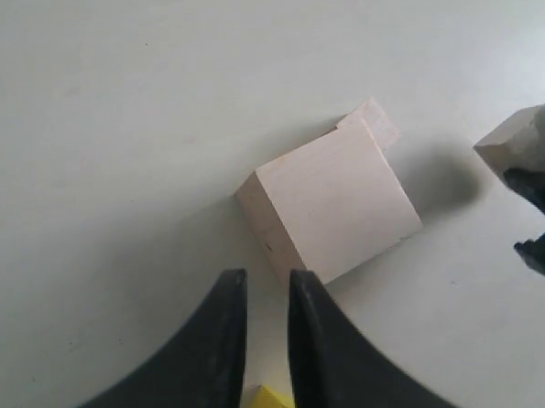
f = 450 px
the surface at column 271, row 387 camera range ... 0.320 m
the surface at column 151, row 41 distance from lens ... 0.337 m
Distance (the surface at column 271, row 387, the surface at column 79, row 153) ... 0.210 m
less depth (the surface at column 327, row 51 vs the surface at column 79, row 153) ... The surface at column 79, row 153
range the surface at column 327, row 51 to the surface at column 384, row 350 ... 0.241 m
